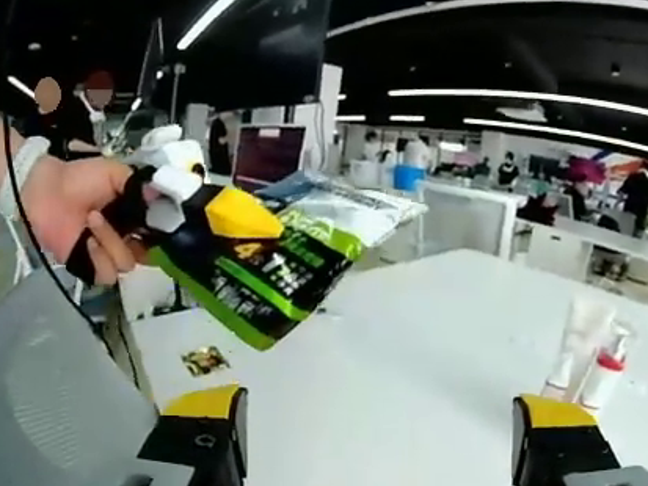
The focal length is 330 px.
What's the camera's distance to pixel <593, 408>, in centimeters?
In this image, the depth of pixel <593, 408> is roughly 24.0 centimeters.

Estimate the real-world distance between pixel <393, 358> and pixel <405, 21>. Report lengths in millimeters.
The distance of pixel <393, 358> from pixel <405, 21> is about 3761 millimeters.

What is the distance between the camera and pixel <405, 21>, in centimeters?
Measured from the camera, pixel <405, 21> is 303.2 centimeters away.

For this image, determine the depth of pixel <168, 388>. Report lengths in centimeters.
The distance between the lens and pixel <168, 388> is 38.2 centimeters.

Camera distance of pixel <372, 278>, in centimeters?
The depth of pixel <372, 278> is 83.4 centimeters.

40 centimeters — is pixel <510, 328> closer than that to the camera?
no

